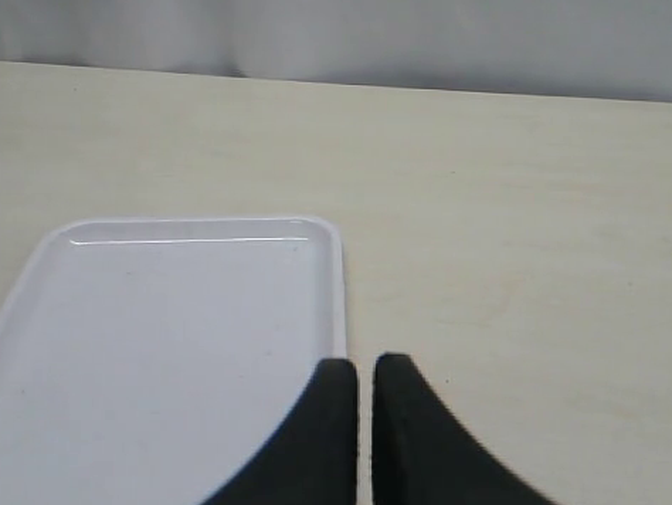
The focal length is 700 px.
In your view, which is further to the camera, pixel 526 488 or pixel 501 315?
pixel 501 315

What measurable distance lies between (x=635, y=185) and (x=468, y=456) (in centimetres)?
51.9

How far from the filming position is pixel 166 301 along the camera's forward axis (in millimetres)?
435

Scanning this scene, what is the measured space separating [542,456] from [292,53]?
0.516 metres

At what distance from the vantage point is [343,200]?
0.532 metres

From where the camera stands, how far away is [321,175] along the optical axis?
56.3cm

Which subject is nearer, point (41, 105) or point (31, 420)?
point (31, 420)

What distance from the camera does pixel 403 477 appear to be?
0.259ft

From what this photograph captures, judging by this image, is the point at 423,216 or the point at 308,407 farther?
the point at 423,216

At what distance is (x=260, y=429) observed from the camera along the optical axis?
354 mm

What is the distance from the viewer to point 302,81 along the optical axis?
727 mm

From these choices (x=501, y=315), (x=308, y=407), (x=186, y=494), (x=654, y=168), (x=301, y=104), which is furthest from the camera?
(x=301, y=104)

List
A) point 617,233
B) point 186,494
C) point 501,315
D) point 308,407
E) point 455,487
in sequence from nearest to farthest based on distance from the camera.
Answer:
1. point 455,487
2. point 308,407
3. point 186,494
4. point 501,315
5. point 617,233

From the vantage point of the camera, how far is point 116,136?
62.5 centimetres

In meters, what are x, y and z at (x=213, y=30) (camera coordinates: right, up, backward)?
(-0.127, 0.231, -0.727)

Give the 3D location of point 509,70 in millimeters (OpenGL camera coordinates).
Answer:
(175, 184, -705)

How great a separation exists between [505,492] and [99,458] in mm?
307

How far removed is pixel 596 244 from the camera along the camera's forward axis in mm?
481

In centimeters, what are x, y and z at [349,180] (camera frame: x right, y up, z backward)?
(1.1, 5.7, -55.6)

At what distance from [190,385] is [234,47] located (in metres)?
0.458

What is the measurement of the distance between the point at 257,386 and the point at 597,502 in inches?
6.90

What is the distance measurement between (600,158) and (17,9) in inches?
23.96

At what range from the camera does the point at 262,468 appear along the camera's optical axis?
0.079m
